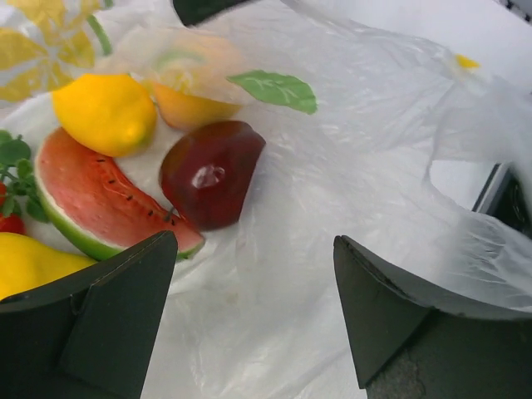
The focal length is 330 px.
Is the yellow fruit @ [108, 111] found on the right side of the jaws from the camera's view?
No
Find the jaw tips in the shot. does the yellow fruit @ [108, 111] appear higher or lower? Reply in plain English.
In the shot, the yellow fruit @ [108, 111] appears higher than the jaw tips.
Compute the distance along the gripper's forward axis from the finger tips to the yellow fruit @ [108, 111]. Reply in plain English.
12.3 centimetres along the approach axis.
